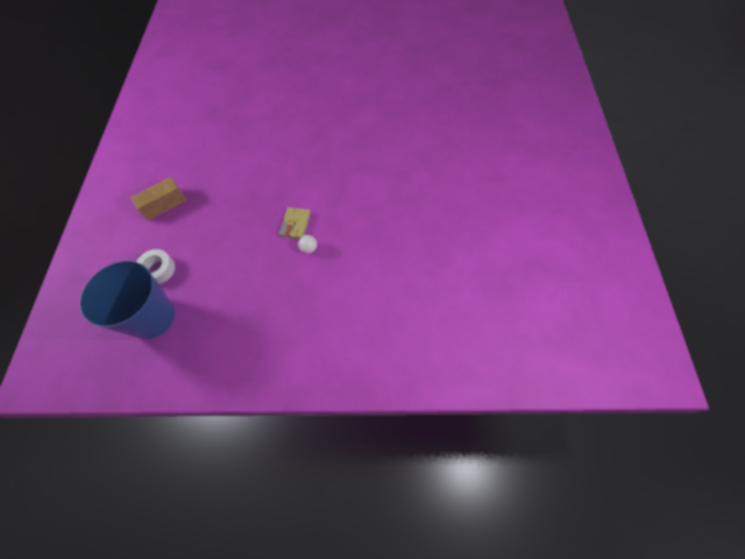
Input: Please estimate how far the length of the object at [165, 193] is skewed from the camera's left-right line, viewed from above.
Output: 35°
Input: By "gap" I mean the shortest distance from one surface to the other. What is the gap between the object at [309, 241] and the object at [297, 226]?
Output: 8 millimeters
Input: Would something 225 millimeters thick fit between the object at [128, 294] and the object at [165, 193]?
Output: No
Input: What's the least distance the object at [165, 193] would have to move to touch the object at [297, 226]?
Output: 182 millimeters
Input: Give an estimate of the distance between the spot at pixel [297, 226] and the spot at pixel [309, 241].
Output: 52 millimeters
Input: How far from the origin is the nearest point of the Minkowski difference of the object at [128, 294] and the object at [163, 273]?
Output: 18 millimeters
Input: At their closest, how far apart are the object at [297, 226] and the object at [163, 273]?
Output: 170 millimeters
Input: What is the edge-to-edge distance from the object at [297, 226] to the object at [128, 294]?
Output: 186 millimeters
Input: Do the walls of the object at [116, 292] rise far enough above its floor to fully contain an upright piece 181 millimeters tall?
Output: No
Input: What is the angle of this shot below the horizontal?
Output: 63°
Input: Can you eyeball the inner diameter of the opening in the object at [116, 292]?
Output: 92 millimeters
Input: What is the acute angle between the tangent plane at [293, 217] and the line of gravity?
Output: 90°
